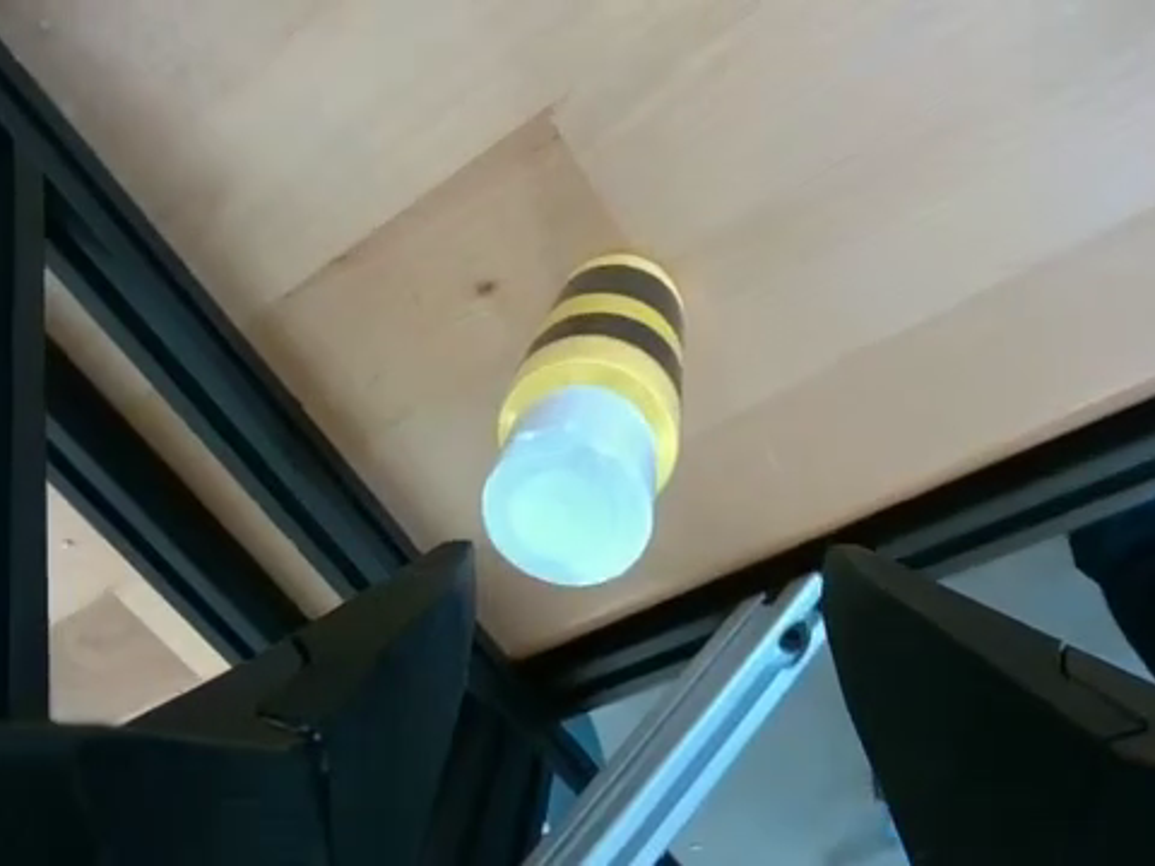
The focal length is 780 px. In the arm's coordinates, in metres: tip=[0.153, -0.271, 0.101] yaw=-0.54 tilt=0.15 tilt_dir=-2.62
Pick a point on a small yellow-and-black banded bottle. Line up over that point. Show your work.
Small yellow-and-black banded bottle: pixel (585, 431)
Going straight down, the gripper lands at: (646, 531)
Gap right in the picture ≈ -0.010 m
Gap up in the picture ≈ 0.014 m
Picture right, in the arm's axes = (cos(yaw), sin(yaw)) = (cos(-0.54), sin(-0.54)) = (0.858, -0.514)
Picture up, in the arm's axes = (-sin(yaw), cos(yaw)) = (0.514, 0.858)
Move = gap right × picture right + gap up × picture up = -0.010 × (0.858, -0.514) + 0.014 × (0.514, 0.858) = (-0.001, 0.017) m
Goal = tip + move = (0.153, -0.271) + (-0.001, 0.017) = (0.152, -0.254) m
Distance to move = √((-0.001)² + 0.017²) = 0.017 m
Lined up before the move (within 0.02 m)? 0.017 < 0.02, so yes
